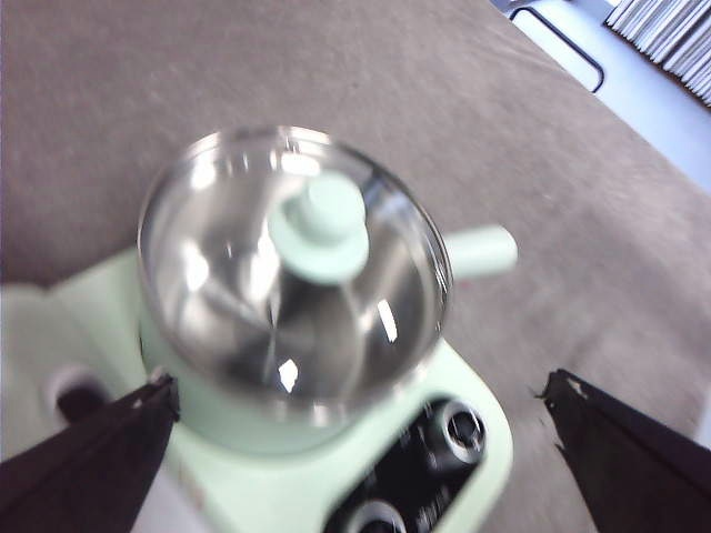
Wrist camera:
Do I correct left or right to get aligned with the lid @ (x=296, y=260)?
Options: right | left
left
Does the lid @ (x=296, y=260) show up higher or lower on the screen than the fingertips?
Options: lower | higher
higher
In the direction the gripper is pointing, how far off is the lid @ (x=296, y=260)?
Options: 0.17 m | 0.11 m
0.11 m
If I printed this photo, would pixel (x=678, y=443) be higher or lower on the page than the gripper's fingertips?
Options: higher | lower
lower
